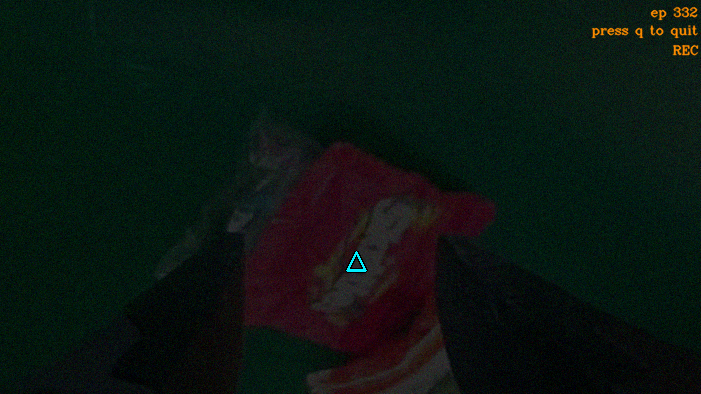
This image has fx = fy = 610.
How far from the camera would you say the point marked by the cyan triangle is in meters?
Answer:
0.214
